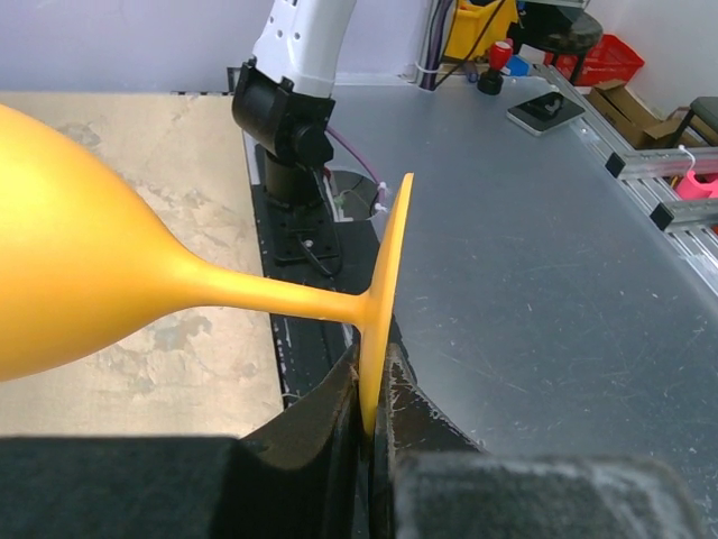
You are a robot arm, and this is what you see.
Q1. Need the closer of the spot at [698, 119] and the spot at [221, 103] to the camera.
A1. the spot at [221, 103]

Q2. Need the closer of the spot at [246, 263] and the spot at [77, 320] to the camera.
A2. the spot at [77, 320]

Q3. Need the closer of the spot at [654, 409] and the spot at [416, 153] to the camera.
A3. the spot at [654, 409]

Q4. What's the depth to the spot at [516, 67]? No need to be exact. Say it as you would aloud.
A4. eighty-four centimetres

